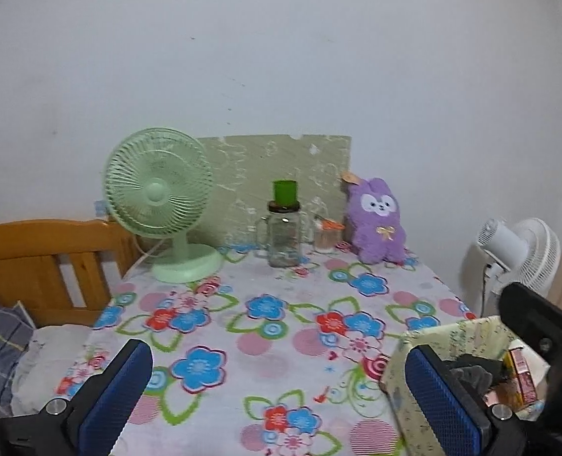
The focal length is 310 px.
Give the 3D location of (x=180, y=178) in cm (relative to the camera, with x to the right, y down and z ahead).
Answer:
(-17.7, -8.9, 52.0)

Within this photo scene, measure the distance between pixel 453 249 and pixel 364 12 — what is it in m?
0.765

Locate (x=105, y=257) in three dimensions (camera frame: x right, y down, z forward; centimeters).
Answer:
(-50.4, 7.6, 77.3)

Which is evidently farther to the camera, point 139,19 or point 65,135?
point 65,135

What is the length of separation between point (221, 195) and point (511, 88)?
38.92 inches

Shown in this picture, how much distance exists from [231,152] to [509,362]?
70.2 cm

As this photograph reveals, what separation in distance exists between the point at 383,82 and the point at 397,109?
83 millimetres

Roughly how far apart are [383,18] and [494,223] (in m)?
0.642

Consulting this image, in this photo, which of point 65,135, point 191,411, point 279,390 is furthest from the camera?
point 65,135

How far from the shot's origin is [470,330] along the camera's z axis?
12.66 inches

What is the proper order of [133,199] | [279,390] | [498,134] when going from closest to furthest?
[279,390], [133,199], [498,134]

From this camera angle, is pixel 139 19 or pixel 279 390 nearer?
pixel 279 390

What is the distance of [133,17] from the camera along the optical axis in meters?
0.573

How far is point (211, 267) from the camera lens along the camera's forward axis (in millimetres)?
672

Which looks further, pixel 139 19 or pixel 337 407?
pixel 139 19

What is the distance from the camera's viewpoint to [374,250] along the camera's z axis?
68.8cm

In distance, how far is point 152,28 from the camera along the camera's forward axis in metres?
0.594

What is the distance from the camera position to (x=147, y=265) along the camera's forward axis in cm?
70.2

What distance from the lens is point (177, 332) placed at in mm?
471

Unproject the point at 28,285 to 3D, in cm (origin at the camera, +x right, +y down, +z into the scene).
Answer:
(-83.0, 16.4, 73.6)

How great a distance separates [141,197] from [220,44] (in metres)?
0.423

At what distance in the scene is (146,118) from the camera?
67.5 cm

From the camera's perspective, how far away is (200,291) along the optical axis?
594 mm
